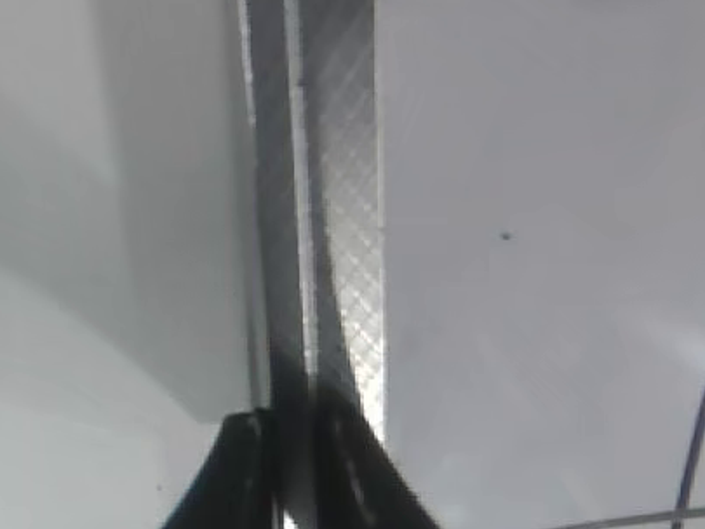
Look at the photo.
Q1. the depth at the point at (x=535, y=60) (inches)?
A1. 6.1 in.

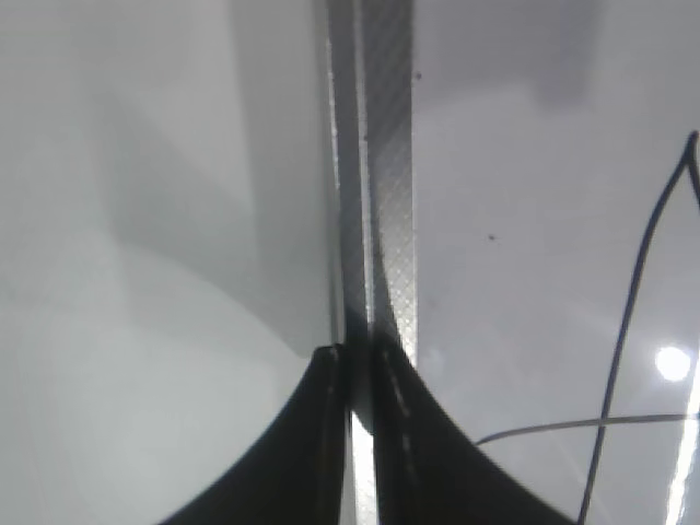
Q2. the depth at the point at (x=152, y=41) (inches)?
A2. 5.1 in.

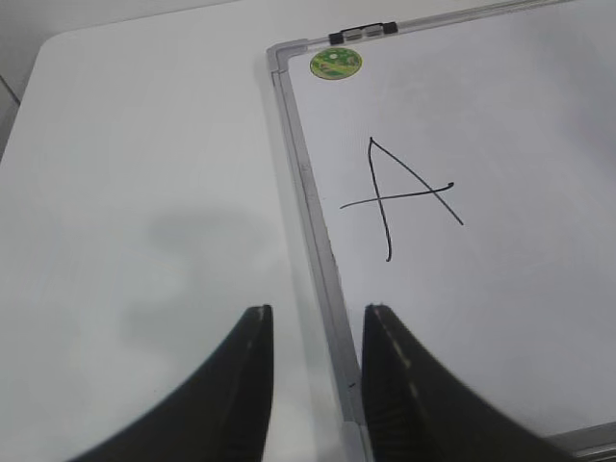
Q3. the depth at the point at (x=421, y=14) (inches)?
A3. 25.8 in.

